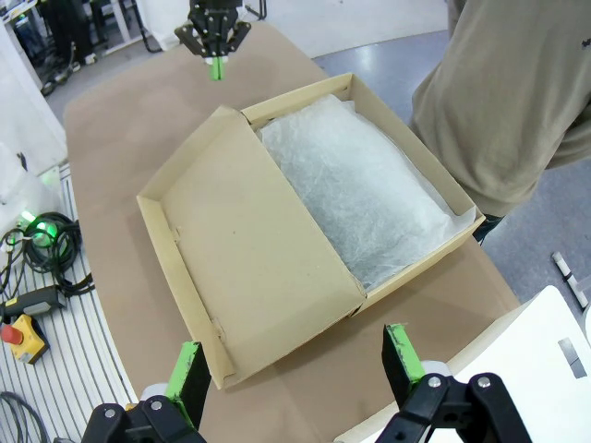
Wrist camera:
Prompt: Which is more close to camera, the spot at <111, 19> or the spot at <338, 97>?
Response: spot at <338, 97>

Prompt: Which is more close to camera, the spot at <470, 263> or the spot at <148, 170>?
Response: spot at <470, 263>

Prompt: Which is more close to camera, the spot at <51, 316> or the spot at <100, 56>?
Response: spot at <51, 316>

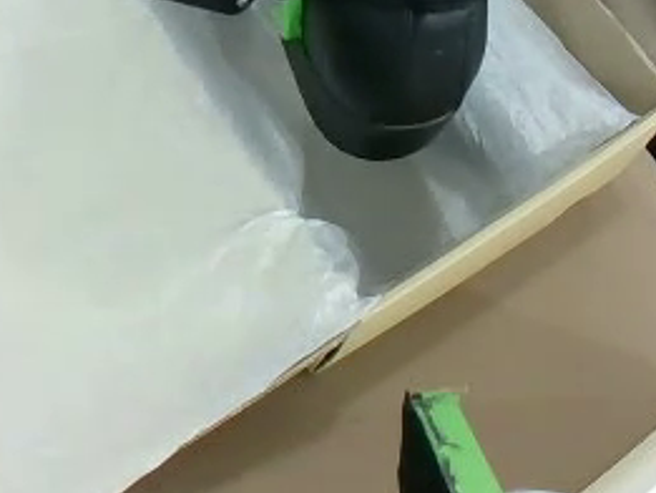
Prompt: Which is more close to camera, the spot at <471, 373> or the spot at <388, 21>?
Response: spot at <388, 21>

Prompt: Which is more close to camera, the spot at <302, 303> or the spot at <473, 368>?
Response: spot at <302, 303>

Prompt: Which is more close to camera, the spot at <322, 179> or the spot at <335, 127>?
Response: spot at <335, 127>

